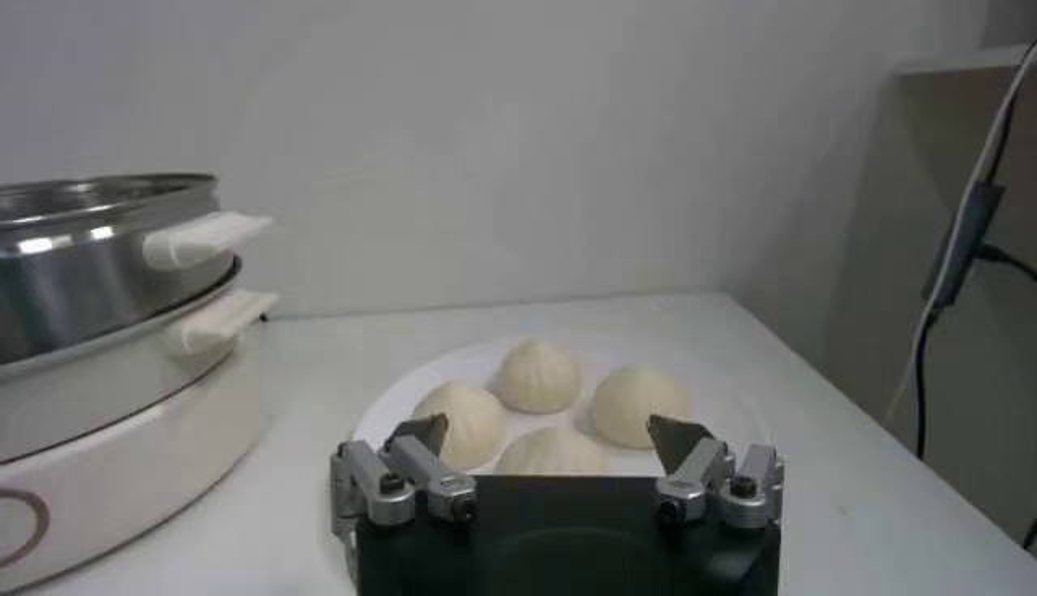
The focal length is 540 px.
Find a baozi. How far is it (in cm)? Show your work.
Location: (538, 376)
Endpoints: (503, 359), (575, 399)
Apparent span = √((575 - 503)² + (399 - 359)²) = 82 px
Physical span ≈ 7.4 cm
Depth = focal length × physical span / apparent span = 540 × 7.4 / 82 = 48.7 cm
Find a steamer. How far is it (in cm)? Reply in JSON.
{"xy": [112, 259], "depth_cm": 31.3}
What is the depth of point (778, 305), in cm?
75.1
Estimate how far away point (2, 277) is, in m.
0.277
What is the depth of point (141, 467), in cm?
34.4
